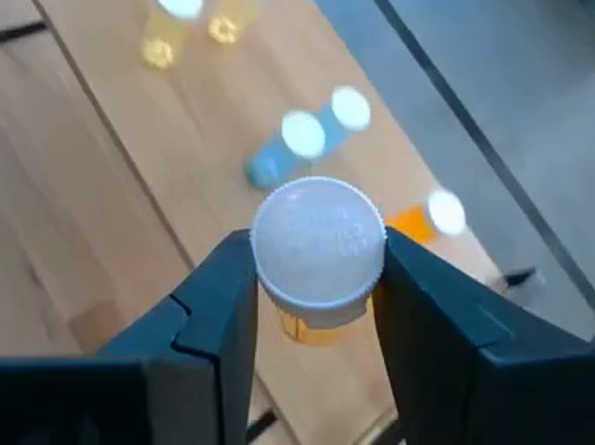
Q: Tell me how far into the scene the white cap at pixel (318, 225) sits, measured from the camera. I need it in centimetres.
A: The white cap at pixel (318, 225) sits about 9 centimetres away.
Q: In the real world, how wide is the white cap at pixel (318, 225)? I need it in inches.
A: It's about 1 inch across.
